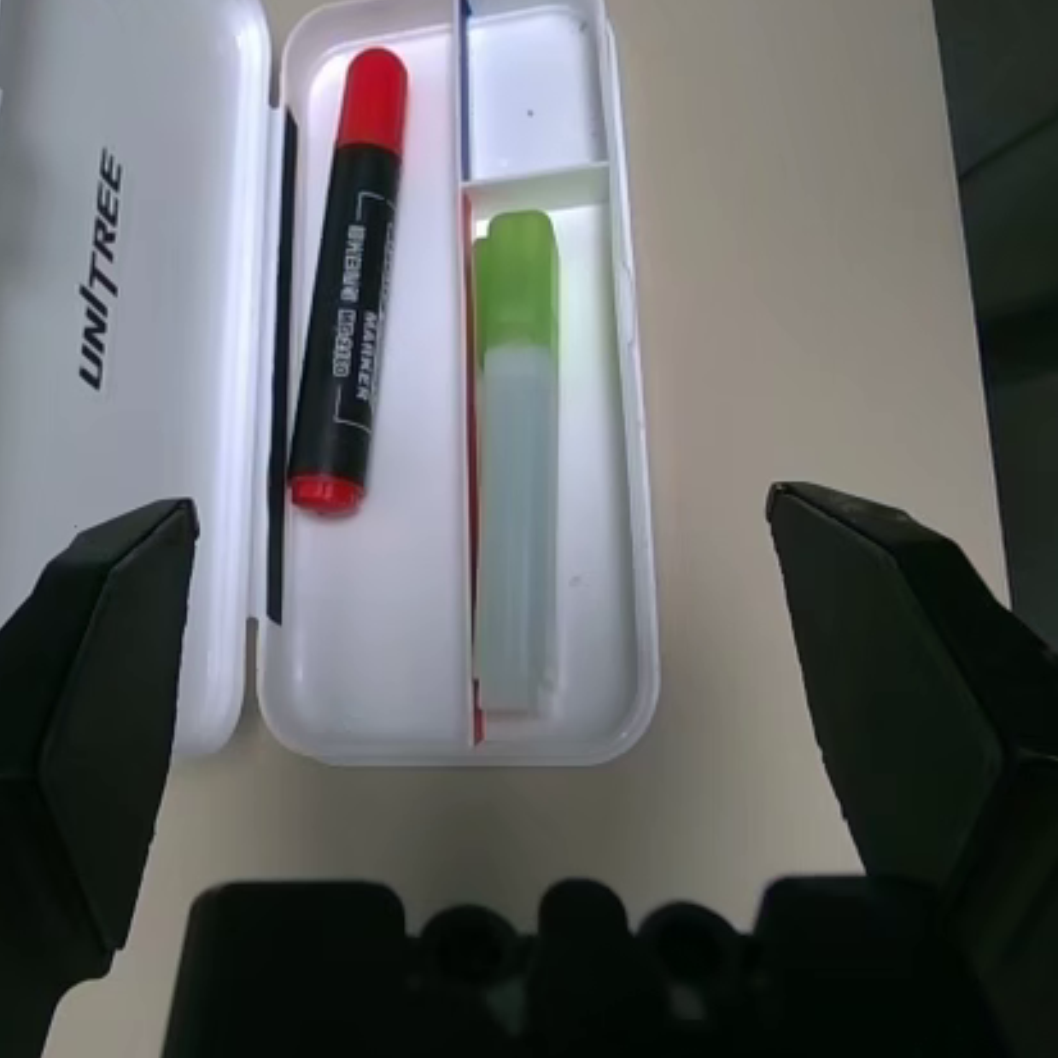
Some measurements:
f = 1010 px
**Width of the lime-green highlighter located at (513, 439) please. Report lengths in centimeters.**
about 1.7 cm

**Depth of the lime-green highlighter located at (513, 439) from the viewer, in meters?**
about 0.216 m

